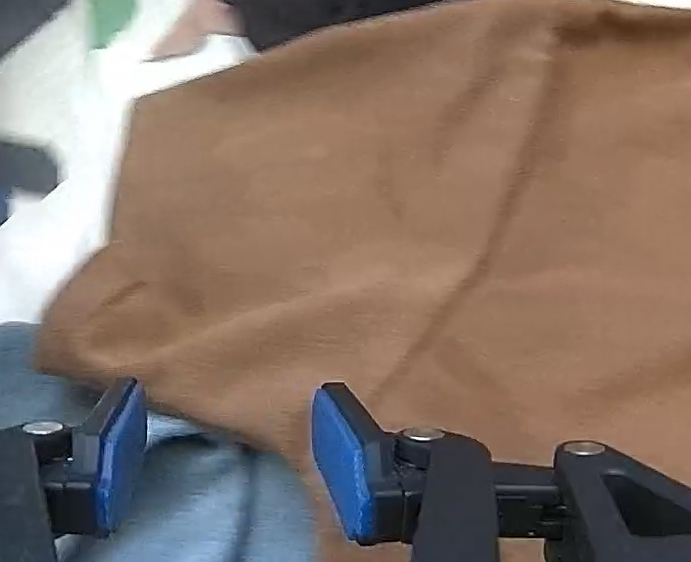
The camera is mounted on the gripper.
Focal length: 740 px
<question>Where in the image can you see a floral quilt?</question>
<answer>There isn't a floral quilt in this view.</answer>
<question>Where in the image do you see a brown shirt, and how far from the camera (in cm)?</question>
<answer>column 600, row 224, 27.1 centimetres</answer>
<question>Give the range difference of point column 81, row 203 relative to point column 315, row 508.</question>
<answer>Along the optical axis, point column 81, row 203 is offset behind point column 315, row 508 by 11.7 centimetres.</answer>
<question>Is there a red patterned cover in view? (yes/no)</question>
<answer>no</answer>
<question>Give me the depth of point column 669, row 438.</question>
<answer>Along the camera's viewing axis, point column 669, row 438 is 22.5 centimetres out.</answer>
